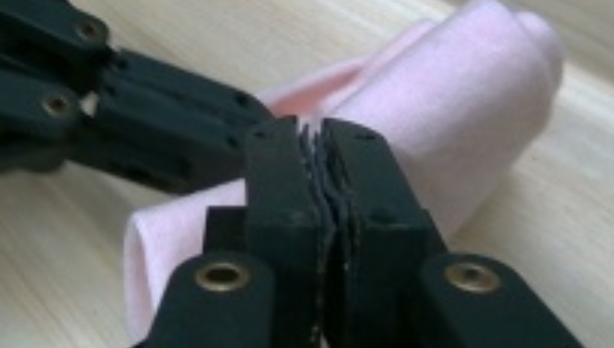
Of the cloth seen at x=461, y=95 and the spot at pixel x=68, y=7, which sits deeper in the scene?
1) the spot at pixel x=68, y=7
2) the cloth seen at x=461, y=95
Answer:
1)
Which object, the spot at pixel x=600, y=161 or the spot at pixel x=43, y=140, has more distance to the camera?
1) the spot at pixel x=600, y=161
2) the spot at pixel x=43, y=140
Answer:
1)
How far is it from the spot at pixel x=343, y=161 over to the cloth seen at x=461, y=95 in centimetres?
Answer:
2.2 cm
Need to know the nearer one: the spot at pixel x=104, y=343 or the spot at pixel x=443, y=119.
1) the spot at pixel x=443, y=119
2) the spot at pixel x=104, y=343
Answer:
1)
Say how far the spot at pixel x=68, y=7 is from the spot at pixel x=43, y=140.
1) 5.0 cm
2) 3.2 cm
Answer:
2)
